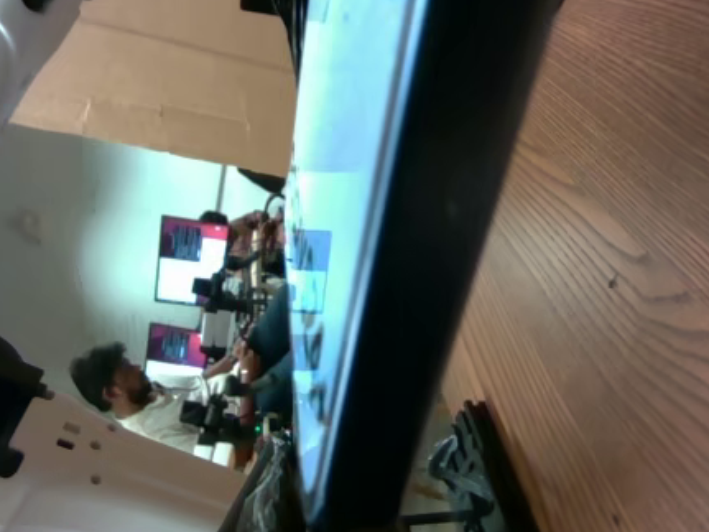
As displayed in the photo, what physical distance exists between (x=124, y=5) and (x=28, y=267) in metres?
4.25

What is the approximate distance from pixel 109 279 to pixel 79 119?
377.2 cm

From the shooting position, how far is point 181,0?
72.2cm

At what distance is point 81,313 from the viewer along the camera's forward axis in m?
4.26

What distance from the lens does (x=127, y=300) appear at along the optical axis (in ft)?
13.82

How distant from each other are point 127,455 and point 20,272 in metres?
4.76

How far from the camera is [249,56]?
75.9 centimetres

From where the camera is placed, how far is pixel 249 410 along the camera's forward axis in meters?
1.95

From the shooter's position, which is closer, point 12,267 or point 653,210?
point 653,210

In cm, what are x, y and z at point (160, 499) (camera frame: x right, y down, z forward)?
(-10.2, 12.3, 27.4)

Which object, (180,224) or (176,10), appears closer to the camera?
(176,10)

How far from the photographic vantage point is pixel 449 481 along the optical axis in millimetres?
469

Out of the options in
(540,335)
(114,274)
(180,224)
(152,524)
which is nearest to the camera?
(152,524)

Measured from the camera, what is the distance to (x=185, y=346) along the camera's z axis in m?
3.78

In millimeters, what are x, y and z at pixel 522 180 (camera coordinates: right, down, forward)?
(151, -77, 489)

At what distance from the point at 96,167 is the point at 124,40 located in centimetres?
377.0

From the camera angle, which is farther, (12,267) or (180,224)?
(12,267)

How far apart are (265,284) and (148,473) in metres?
3.05

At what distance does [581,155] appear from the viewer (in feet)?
1.35

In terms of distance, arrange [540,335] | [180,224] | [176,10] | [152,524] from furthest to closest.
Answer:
[180,224] > [176,10] > [540,335] > [152,524]

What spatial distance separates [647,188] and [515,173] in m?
0.16

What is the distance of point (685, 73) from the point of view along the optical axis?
331mm

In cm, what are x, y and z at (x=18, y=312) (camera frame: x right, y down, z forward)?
(-280.5, 38.6, 429.5)
